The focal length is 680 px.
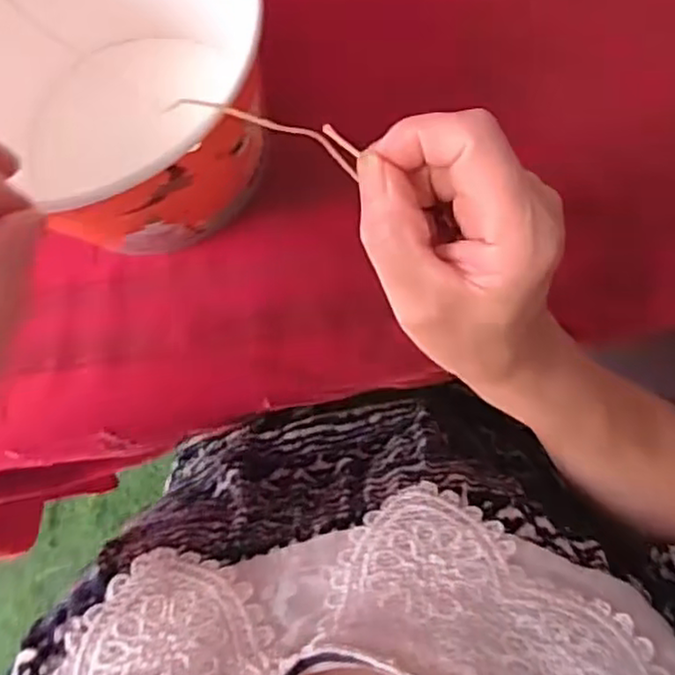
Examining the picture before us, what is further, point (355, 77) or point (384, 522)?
point (355, 77)

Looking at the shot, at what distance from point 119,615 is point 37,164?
240 mm

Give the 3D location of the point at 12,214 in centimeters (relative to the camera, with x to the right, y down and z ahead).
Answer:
(-9.0, -3.6, 20.1)

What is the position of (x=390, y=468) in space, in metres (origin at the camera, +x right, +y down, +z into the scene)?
(0.028, 0.063, 0.356)

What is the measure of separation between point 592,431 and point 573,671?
96 millimetres

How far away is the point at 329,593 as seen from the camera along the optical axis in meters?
0.280

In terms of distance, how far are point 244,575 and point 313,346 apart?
12.4 centimetres

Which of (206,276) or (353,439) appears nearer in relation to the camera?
(206,276)

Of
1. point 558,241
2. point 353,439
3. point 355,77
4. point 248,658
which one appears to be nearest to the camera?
point 558,241

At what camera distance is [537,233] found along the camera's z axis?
220 mm

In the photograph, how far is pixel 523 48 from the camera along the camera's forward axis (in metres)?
0.362

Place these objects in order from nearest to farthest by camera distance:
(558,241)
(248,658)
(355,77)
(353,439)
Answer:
(558,241)
(248,658)
(355,77)
(353,439)

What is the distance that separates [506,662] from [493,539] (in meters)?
0.053

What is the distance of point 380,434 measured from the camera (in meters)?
0.447

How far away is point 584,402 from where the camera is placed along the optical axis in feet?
0.972

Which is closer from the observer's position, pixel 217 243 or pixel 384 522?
pixel 384 522

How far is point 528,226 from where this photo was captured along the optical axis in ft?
0.718

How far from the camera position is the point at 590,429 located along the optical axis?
300 mm

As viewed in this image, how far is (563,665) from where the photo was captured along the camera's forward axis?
0.243 m

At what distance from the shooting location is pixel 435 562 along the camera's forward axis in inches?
11.16

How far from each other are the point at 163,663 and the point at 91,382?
0.531 feet

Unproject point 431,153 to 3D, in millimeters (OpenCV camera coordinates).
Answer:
(32, -63, 223)

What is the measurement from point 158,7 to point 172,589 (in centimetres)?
27.7
